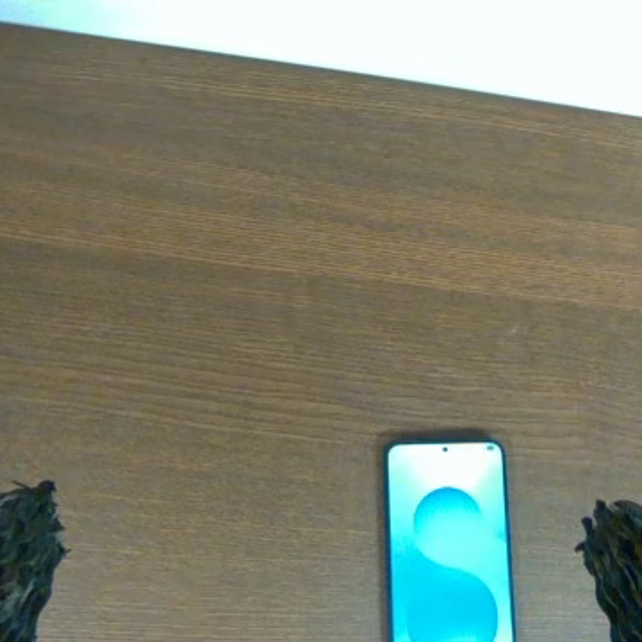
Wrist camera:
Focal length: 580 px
Input: Is the phone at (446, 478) left or right of the gripper, and by how much?
Output: Right: 69 mm
Input: Looking down the gripper's axis, how far ahead of the tips is the phone?
Output: About 208 mm
